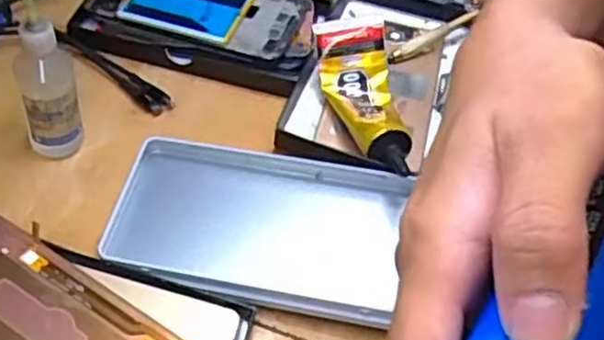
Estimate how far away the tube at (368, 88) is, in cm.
46.2
